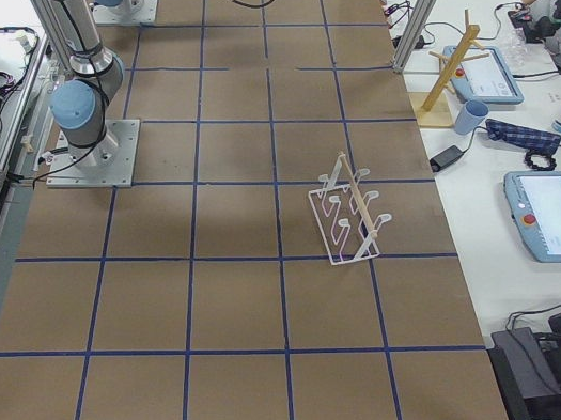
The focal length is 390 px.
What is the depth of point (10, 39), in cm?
247.9
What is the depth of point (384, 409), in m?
0.882
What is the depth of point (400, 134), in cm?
126.7
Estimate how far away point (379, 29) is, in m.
1.524
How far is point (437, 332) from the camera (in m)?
0.961
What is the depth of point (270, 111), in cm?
131.9
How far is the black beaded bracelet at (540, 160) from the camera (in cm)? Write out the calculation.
Real span: about 9.7 cm
Edge pixels: (524, 160), (555, 160)
Apparent span = 555 - 524 = 31 px
Distance from the camera = focal length * real span / apparent span = 390 * 9.7 / 31 = 122.0 cm
